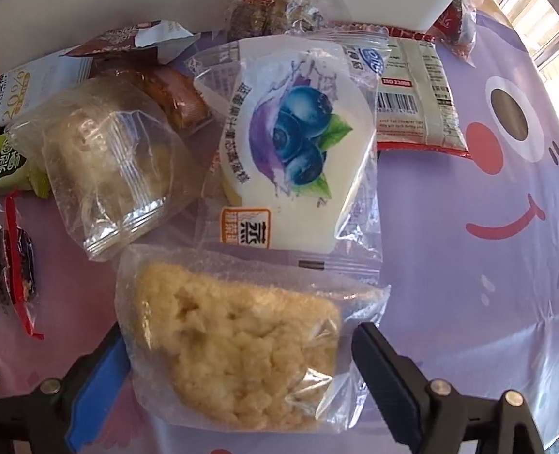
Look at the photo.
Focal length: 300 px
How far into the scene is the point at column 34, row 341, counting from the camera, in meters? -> 0.112 m
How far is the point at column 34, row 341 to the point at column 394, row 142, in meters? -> 0.219 m
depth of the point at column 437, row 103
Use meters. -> 0.140 m
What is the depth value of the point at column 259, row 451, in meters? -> 0.112 m
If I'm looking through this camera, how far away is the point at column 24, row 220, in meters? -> 0.120 m
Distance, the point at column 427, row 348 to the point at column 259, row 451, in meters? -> 0.095 m
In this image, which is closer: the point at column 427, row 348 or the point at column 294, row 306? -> The point at column 294, row 306
